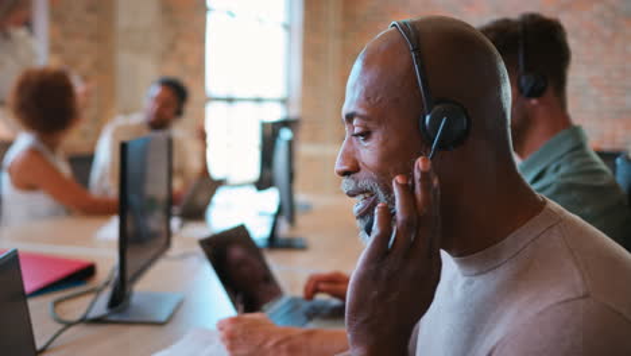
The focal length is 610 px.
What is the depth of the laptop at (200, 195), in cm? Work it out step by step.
Edge pixels: (210, 177), (187, 220)
Actual size ≈ 23.6 cm
Size in pixels = √((210 − 187)² + (220 − 177)²) = 49 px
Depth = focal length × actual size / size in pixels = 610 × 23.6 / 49 = 293.8 cm
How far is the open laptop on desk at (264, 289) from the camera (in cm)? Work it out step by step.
Edge pixels: (199, 239), (309, 324)
Actual size ≈ 36.3 cm
Size in pixels = √((309 − 199)² + (324 − 239)²) = 139 px
Depth = focal length × actual size / size in pixels = 610 × 36.3 / 139 = 159.3 cm
